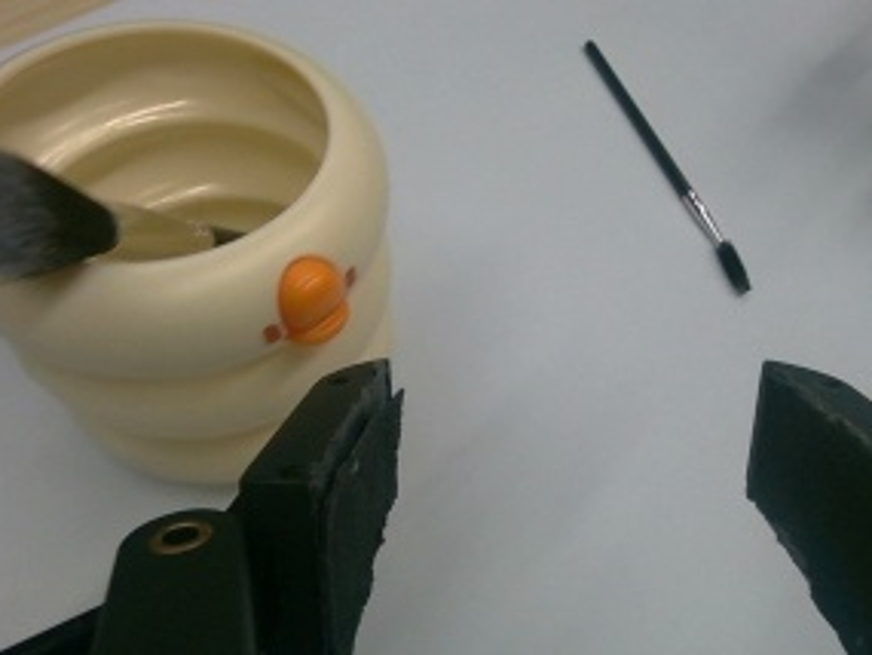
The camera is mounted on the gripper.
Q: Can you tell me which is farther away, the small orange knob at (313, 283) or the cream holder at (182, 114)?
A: The cream holder
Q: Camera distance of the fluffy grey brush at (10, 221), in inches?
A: 4 inches
